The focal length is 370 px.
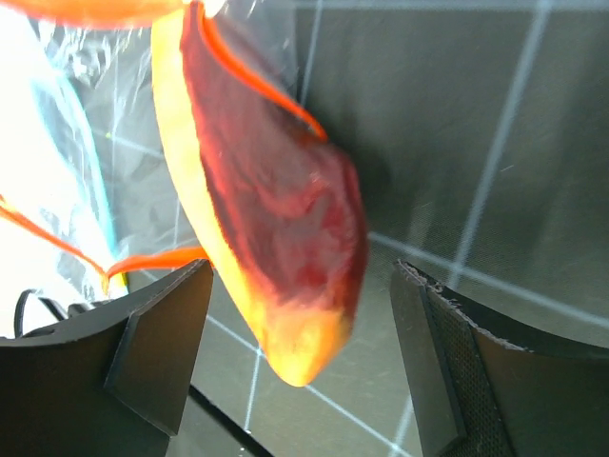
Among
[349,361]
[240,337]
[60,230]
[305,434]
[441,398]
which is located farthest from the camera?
[60,230]

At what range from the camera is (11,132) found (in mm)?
480

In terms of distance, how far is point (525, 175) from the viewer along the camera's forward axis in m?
0.15

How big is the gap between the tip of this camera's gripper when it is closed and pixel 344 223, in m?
0.03

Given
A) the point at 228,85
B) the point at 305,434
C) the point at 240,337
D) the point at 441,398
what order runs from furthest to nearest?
the point at 240,337 → the point at 305,434 → the point at 228,85 → the point at 441,398

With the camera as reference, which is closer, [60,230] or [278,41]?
[278,41]

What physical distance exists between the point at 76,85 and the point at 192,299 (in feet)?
1.15

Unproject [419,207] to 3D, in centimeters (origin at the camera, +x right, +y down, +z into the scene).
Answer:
(5.3, -1.0, 17.5)

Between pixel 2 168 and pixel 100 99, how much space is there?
11.51 inches

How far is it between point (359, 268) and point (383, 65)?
96 mm

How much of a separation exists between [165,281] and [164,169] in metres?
0.20

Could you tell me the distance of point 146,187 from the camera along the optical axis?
0.31m

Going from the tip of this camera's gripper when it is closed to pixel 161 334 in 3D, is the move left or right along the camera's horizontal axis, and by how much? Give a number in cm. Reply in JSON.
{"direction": "left", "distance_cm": 3.6}

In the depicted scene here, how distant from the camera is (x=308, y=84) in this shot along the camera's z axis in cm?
20.2

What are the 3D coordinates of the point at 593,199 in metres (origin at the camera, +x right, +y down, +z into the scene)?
(0.105, -0.010, 0.135)

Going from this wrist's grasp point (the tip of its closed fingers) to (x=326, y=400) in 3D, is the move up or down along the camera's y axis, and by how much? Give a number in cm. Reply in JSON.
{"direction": "down", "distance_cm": 8.6}

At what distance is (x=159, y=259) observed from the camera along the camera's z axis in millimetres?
315

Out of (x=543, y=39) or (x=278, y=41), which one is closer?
(x=543, y=39)

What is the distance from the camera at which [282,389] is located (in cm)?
24.7

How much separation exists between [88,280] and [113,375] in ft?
1.18

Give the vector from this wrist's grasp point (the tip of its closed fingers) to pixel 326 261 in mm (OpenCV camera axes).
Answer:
(12, -4, 9)

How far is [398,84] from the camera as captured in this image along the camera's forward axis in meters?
0.17

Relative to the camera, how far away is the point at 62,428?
6.4cm

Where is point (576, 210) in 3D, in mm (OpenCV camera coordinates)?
(101, -6, 138)

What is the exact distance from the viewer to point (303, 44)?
0.20 meters

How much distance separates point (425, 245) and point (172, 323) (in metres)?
0.12

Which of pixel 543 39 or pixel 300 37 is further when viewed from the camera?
pixel 300 37
